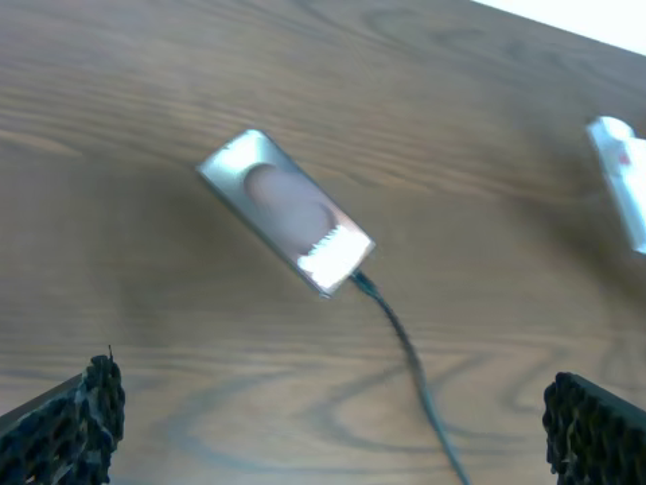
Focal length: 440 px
How far should you strafe to line up with the phone near (255, 177)?
Best guess: 3.2 inches to the left.

Tell me the along-axis distance from the gripper's tips to the phone near (255, 177).
Approximately 12.3 inches.

